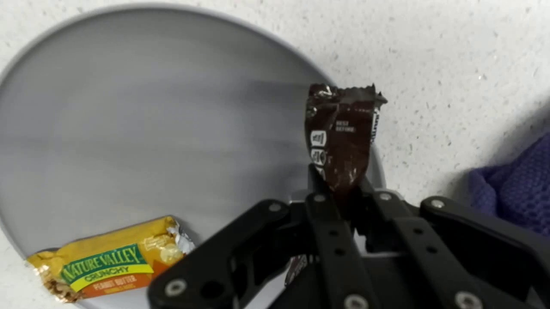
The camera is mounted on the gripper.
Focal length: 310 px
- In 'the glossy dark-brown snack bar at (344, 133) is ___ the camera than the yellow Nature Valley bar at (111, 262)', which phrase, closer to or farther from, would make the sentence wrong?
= farther from
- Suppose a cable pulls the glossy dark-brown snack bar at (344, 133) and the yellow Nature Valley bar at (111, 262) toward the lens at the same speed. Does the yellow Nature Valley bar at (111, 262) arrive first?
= no
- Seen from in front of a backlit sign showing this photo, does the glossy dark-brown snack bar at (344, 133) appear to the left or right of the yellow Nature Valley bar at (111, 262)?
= right
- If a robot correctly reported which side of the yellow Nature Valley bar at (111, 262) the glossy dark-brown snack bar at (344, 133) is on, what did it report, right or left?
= right
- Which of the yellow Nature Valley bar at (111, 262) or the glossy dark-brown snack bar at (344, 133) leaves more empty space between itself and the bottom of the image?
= the glossy dark-brown snack bar
